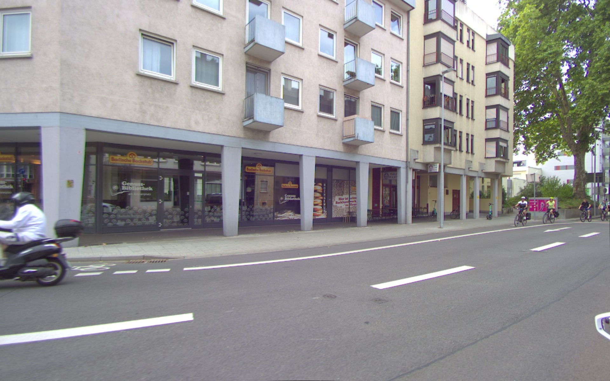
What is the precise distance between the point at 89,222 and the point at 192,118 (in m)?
6.13

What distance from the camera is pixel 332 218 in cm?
1960

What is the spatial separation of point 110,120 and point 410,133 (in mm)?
16086

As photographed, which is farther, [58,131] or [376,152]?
[376,152]

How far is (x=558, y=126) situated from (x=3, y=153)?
50.6m

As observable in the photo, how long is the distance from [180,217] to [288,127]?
24.7 feet

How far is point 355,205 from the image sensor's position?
55.4ft

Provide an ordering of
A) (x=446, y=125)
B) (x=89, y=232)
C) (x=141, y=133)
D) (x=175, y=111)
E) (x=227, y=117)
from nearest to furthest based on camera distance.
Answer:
(x=89, y=232) < (x=141, y=133) < (x=175, y=111) < (x=227, y=117) < (x=446, y=125)

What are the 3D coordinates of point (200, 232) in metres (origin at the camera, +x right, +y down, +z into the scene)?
(-4.21, 1.49, 12.32)

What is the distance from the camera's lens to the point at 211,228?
13.7 meters

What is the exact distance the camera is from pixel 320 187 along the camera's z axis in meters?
19.0

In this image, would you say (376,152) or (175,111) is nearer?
(175,111)

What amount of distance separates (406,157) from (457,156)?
21.9 ft

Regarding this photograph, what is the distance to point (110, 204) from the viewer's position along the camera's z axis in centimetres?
1408

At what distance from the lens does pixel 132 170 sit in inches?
779

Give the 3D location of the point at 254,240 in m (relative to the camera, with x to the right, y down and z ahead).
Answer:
(-1.85, 1.60, 10.92)

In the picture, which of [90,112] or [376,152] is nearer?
[90,112]

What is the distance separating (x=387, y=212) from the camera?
23037 mm

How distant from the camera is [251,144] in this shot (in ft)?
41.8

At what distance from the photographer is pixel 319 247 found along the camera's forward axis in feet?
32.6

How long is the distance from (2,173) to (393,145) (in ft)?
65.8

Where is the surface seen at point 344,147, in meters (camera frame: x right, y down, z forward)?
(1.93, -2.26, 16.06)

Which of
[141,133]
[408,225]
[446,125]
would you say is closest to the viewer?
[141,133]
